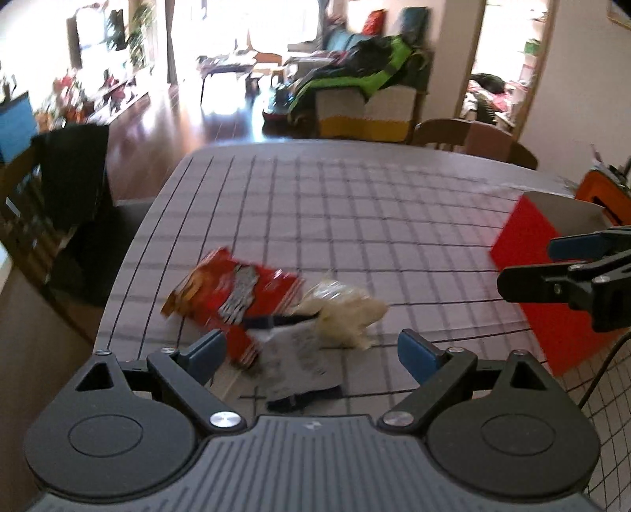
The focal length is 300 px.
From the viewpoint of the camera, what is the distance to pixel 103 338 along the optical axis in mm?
238

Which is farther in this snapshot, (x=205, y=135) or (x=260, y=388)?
(x=205, y=135)

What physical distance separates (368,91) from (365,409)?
5.712 feet

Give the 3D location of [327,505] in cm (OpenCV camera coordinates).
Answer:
(0.3, 4.0, 3.6)

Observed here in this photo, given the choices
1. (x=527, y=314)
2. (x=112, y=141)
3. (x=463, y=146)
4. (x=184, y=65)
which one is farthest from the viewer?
(x=184, y=65)

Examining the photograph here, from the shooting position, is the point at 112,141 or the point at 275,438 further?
the point at 112,141

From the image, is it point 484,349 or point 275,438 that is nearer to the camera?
point 275,438

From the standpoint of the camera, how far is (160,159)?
201.6 cm

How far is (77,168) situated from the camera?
68.3cm

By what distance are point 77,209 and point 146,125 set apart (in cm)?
242.2

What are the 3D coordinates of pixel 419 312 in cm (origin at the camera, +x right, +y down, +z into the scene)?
(11.4, 5.3, 29.3)

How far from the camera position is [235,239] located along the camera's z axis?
0.348 metres

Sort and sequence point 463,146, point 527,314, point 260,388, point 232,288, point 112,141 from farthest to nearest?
1. point 112,141
2. point 463,146
3. point 527,314
4. point 232,288
5. point 260,388

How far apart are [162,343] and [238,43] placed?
4.216m

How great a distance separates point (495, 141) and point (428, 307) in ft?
2.326

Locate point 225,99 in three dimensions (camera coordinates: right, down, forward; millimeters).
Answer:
(-1008, -1924, 3001)

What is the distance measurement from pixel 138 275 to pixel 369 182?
14.15 inches

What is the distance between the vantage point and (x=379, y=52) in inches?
62.53

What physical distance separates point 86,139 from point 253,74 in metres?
3.146

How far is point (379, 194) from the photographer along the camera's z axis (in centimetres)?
43.6

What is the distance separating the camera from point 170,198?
0.398m

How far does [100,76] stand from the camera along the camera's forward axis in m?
2.133

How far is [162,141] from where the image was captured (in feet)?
7.330
